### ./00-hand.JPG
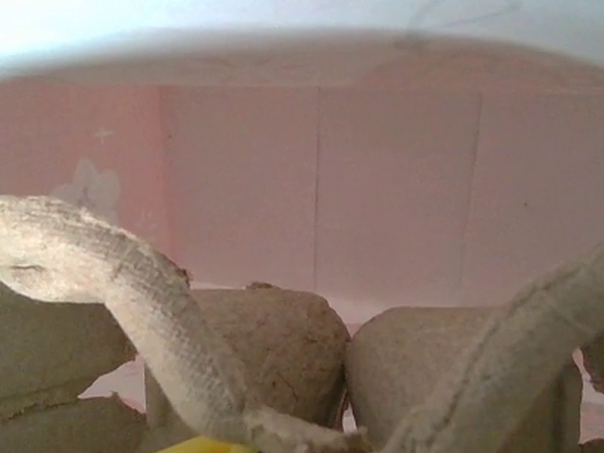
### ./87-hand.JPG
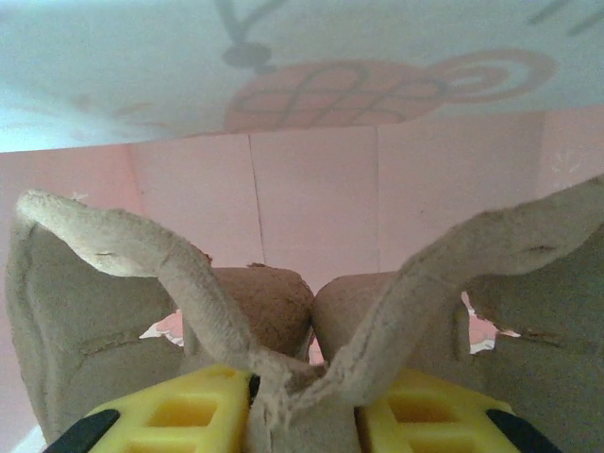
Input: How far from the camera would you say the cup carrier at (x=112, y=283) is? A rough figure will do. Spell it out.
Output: eleven centimetres
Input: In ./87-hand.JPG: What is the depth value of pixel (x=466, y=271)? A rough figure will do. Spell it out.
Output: six centimetres
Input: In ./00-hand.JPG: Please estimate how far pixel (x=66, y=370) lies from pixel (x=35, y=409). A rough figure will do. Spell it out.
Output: one centimetre
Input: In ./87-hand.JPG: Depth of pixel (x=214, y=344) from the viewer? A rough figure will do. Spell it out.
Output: seven centimetres
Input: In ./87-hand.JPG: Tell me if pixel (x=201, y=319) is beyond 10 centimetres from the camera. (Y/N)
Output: N
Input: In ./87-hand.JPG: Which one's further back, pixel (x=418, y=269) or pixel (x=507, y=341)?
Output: pixel (x=507, y=341)
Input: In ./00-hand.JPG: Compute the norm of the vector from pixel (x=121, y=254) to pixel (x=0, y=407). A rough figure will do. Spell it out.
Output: five centimetres
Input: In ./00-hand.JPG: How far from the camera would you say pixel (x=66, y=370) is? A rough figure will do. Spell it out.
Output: eleven centimetres
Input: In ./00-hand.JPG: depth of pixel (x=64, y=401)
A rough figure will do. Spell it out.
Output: eleven centimetres
